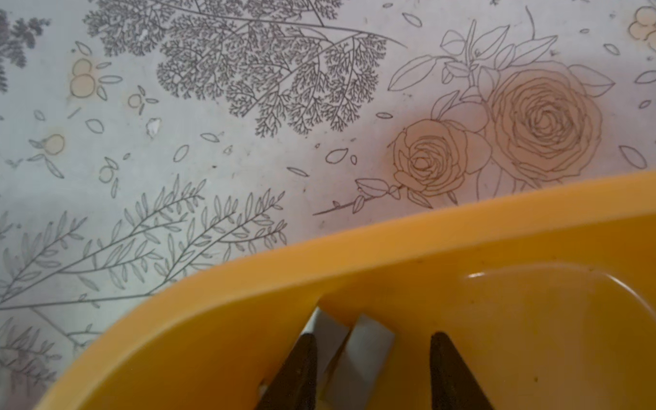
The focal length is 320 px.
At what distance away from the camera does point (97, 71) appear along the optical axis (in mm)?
143

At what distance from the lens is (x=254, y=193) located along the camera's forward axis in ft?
0.406

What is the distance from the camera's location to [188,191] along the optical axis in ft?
0.425

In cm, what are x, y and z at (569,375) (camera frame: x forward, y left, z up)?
(9.3, -7.2, -4.8)

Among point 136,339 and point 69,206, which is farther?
point 69,206

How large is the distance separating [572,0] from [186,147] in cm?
15.5

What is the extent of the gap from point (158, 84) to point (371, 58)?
85 millimetres

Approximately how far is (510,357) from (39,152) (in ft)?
0.613

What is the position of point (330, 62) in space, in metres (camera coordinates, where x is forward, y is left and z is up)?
(0.121, -0.001, 0.051)

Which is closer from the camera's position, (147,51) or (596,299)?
(596,299)

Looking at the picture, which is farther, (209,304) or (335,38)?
(335,38)

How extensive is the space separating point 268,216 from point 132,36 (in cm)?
9.3

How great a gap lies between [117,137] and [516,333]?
0.158 m

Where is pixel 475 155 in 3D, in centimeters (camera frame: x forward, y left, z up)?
(10.7, -5.2, 1.6)

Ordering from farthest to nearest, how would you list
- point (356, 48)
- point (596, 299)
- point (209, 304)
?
point (356, 48), point (596, 299), point (209, 304)

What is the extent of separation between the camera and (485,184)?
0.346ft

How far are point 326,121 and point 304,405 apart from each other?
8.2 centimetres

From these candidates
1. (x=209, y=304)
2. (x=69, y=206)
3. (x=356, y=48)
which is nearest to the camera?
(x=209, y=304)

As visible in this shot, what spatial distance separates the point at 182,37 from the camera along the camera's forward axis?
136 millimetres

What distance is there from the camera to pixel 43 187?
0.469ft

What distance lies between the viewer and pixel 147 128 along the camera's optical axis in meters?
0.136

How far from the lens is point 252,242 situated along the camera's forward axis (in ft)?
0.402

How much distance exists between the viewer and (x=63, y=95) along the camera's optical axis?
14.5cm
